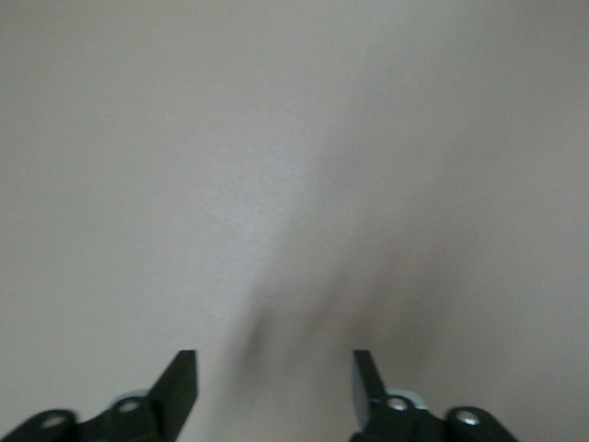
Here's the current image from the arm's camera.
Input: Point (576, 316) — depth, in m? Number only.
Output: 0.234
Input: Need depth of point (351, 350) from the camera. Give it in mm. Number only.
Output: 233
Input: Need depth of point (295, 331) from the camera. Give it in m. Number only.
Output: 0.235
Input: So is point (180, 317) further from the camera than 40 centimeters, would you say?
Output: No.
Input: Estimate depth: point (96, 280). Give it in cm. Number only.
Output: 23.8
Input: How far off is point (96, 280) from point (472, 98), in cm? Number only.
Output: 28.0
